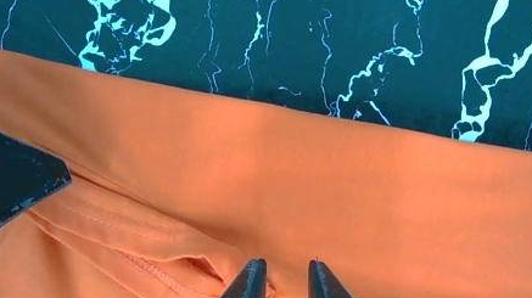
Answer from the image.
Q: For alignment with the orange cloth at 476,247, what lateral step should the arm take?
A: right: 0.10 meters
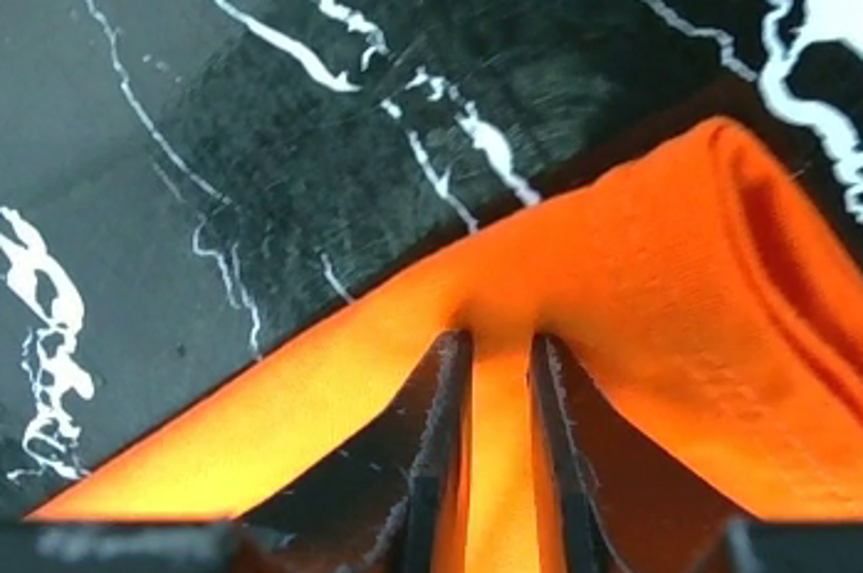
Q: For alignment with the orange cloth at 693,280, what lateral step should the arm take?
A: right: 0.03 meters
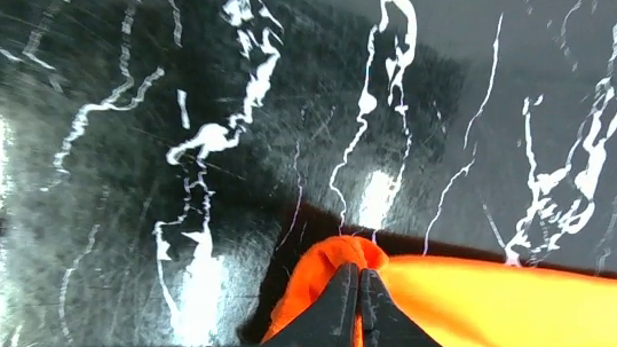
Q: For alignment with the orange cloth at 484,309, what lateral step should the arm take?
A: right: 0.06 meters
